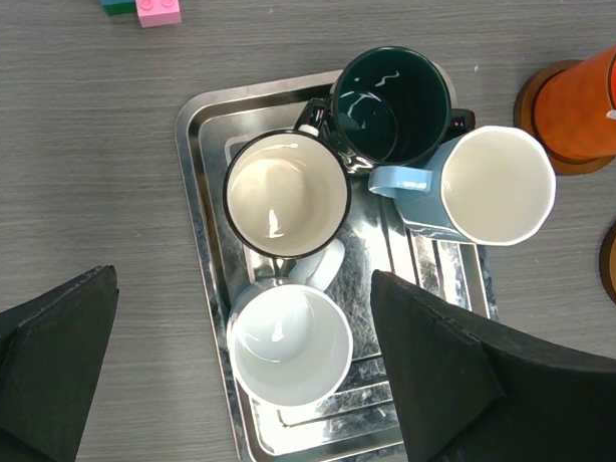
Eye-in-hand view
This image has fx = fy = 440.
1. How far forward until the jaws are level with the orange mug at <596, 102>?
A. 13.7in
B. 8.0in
B. 8.0in
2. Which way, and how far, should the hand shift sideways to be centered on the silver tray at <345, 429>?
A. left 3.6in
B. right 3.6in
B. right 3.6in
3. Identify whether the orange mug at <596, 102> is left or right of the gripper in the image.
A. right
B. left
A. right
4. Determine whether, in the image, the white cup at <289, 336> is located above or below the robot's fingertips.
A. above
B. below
B. below
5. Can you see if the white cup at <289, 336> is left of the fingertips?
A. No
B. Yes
A. No
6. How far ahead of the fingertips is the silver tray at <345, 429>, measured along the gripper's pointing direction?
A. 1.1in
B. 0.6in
A. 1.1in
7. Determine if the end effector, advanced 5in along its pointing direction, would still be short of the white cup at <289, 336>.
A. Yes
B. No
B. No
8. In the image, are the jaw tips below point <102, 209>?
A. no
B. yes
B. yes
